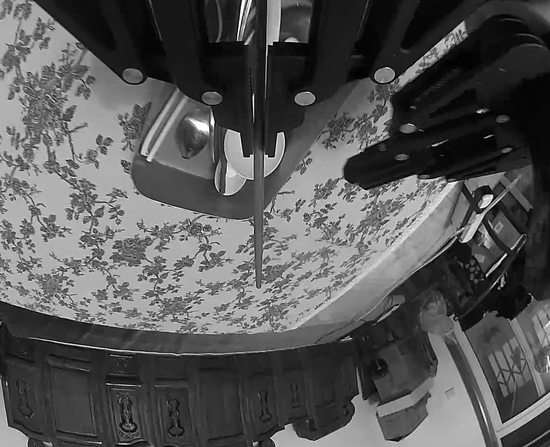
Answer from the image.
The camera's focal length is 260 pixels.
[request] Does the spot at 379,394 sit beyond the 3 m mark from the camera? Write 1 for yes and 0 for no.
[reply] 0
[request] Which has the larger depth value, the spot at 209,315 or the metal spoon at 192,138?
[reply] The spot at 209,315 is further away.
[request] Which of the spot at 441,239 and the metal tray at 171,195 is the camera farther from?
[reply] The spot at 441,239 is deeper.
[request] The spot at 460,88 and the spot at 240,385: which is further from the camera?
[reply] the spot at 240,385
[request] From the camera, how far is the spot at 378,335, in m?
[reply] Depth: 1.543 m.
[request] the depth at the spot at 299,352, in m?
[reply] It's 1.413 m away.
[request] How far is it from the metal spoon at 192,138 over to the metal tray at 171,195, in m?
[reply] ~0.051 m
